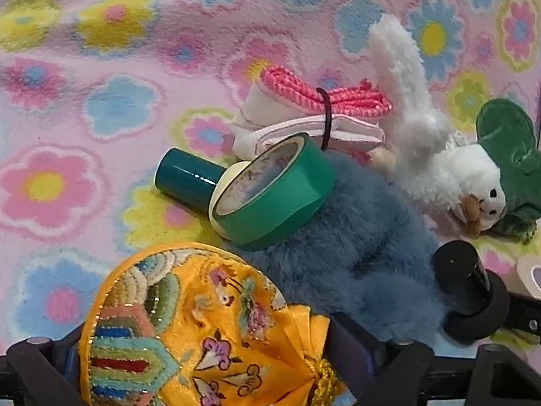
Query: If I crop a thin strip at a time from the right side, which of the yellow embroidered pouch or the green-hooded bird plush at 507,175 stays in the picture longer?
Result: The yellow embroidered pouch
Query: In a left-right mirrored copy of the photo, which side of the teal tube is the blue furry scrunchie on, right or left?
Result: Left
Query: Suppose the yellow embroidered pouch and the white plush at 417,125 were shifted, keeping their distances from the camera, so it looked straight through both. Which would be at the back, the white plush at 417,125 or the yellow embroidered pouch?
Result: The white plush
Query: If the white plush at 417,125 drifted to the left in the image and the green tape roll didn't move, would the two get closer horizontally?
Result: Yes
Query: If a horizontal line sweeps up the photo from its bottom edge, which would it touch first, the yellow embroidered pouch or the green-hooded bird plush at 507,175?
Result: The yellow embroidered pouch
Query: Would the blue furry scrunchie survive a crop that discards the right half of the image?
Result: No
